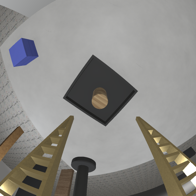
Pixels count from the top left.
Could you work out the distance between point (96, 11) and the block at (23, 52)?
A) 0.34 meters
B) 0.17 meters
B)
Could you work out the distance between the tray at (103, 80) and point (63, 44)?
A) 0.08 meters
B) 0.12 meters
B)
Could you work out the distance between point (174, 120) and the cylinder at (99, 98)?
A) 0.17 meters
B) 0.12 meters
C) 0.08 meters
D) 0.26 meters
D)
